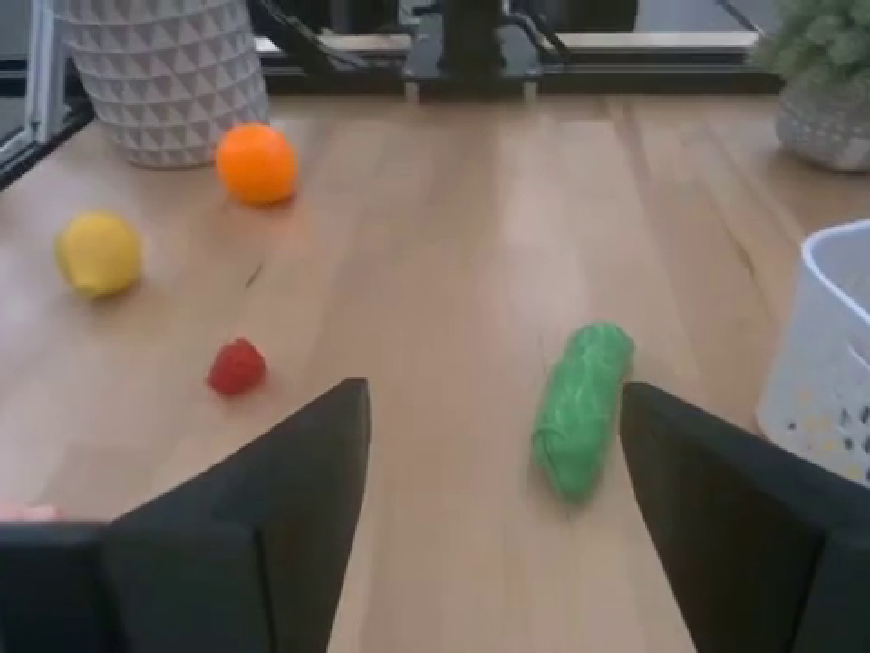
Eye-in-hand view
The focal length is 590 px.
Would translating the gripper in the image's +x direction increase its horizontal distance from the patterned plant pot located at column 162, row 51?
Yes
Which direction in the image should the red berry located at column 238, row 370 move to be in line with the gripper? Say right or left.
Right
Tell me if the patterned plant pot located at column 162, row 51 is up or down from the red berry in this photo.
Up
Taking the red berry as the reference, is the patterned plant pot located at column 162, row 51 closer or farther from the camera's point of view?
Farther
